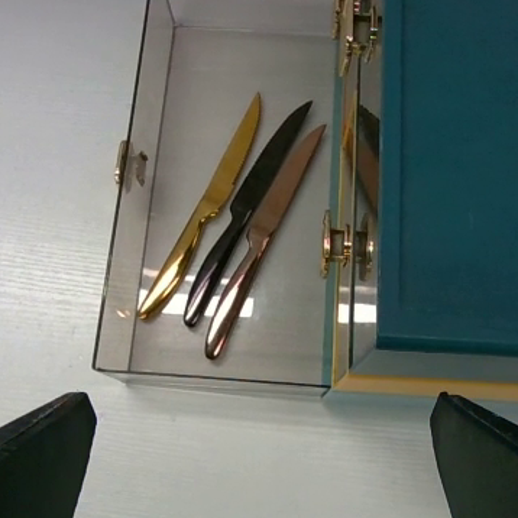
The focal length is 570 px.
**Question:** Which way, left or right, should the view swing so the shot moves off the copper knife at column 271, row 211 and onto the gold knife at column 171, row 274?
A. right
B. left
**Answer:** B

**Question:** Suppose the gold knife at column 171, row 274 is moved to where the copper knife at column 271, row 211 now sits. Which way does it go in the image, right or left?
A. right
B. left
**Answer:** A

